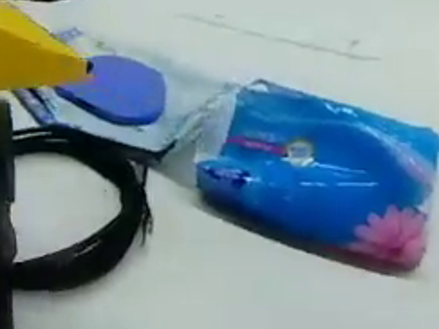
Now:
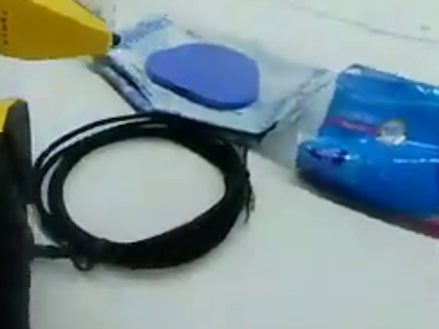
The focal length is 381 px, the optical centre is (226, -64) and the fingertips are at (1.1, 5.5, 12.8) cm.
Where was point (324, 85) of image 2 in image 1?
[227, 102]
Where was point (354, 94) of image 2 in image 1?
[256, 112]
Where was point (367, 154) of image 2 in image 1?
[271, 176]
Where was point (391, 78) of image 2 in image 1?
[297, 95]
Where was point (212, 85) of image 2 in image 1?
[116, 100]
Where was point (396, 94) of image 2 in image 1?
[303, 112]
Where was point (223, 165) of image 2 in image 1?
[119, 183]
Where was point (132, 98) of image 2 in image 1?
[36, 111]
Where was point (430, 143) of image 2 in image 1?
[340, 165]
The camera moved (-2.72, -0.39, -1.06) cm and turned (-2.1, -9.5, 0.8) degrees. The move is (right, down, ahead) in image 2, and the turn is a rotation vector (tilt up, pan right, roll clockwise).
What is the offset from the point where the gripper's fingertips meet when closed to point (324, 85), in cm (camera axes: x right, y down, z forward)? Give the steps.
In image 1: (227, 102)
Lens distortion: too large to triangulate
Depth by eye ≈ 28.4 cm
Right of the camera ≈ 7.9 cm
Down from the camera ≈ 12.1 cm
Offset = (right, down, depth) − fingertips = (7.9, 12.1, 28.4) − (1.1, 5.5, 12.8) = (6.8, 6.6, 15.6) cm
If I closed now, would that point be between the fingertips? no
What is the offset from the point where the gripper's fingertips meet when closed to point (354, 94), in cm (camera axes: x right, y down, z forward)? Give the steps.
In image 1: (256, 112)
Lens distortion: too large to triangulate
Depth by eye ≈ 21.9 cm
Right of the camera ≈ 8.2 cm
Down from the camera ≈ 10.1 cm
Offset = (right, down, depth) − fingertips = (8.2, 10.1, 21.9) − (1.1, 5.5, 12.8) = (7.1, 4.6, 9.1) cm
If I closed now, would that point be between the fingertips? no
